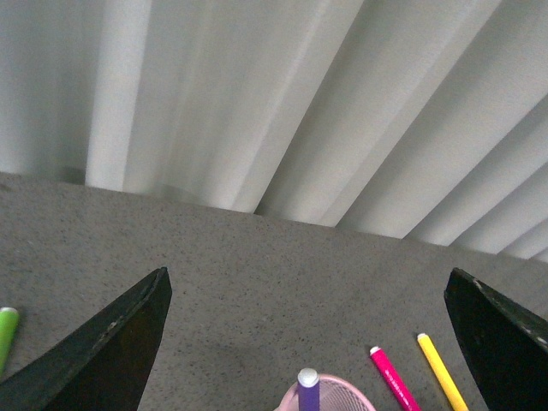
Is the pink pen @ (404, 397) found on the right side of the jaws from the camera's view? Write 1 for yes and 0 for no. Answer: 1
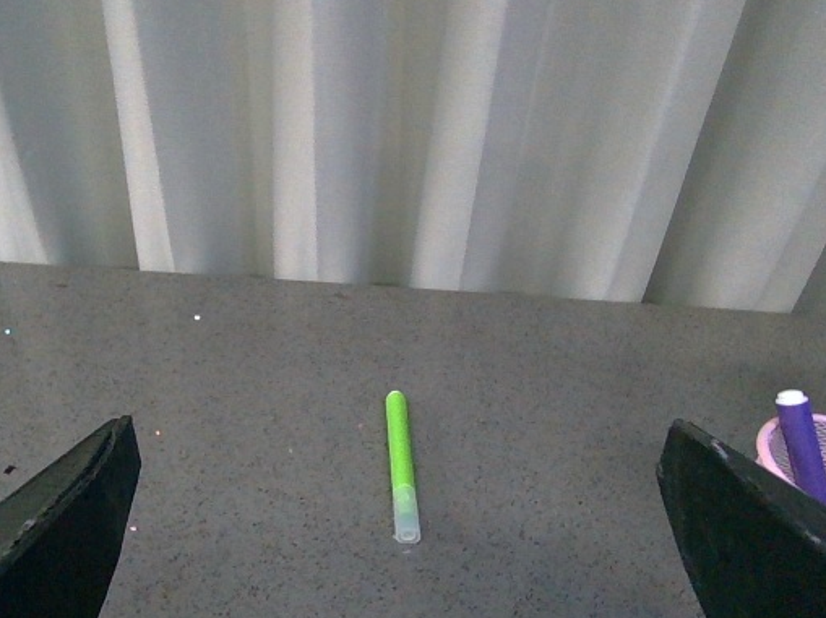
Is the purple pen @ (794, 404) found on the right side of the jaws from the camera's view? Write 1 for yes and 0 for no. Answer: 1
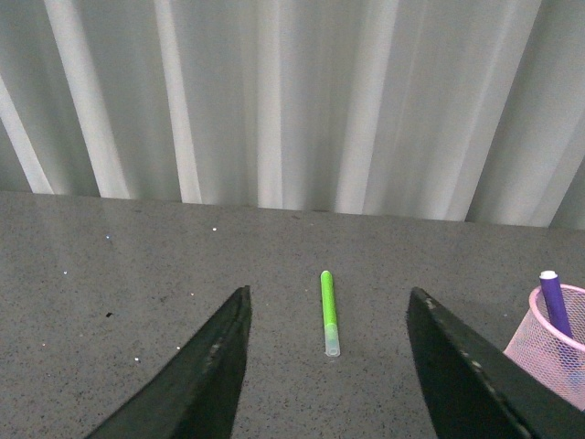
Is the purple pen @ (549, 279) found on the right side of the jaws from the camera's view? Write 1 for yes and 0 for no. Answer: 1
